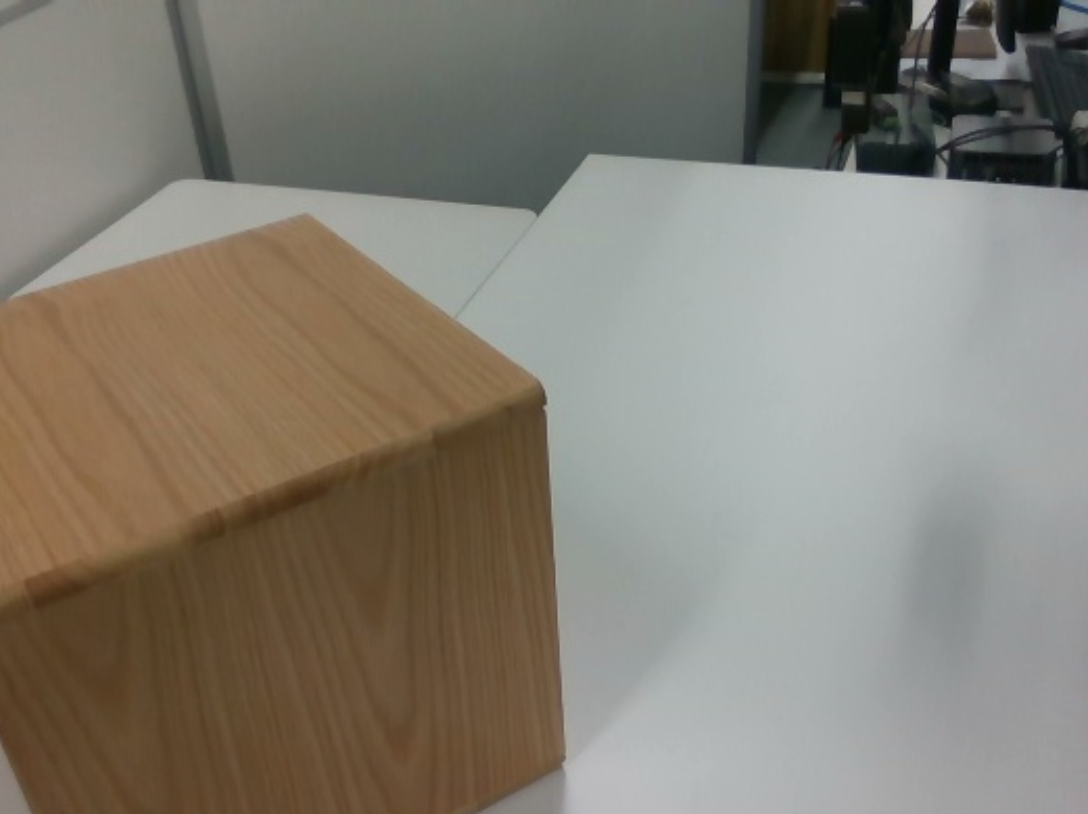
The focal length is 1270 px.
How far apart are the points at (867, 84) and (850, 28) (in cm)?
4.9
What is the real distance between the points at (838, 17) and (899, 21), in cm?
9.9
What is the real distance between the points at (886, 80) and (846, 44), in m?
0.13
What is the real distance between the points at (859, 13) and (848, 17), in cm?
0.8
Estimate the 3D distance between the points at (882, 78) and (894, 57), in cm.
2.0
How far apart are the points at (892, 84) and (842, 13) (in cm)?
14.4
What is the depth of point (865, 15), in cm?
93.7
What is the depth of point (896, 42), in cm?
104.5
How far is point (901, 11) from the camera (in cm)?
100.2
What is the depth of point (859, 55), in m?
0.95
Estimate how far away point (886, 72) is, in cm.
106.4
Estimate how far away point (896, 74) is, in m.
1.06
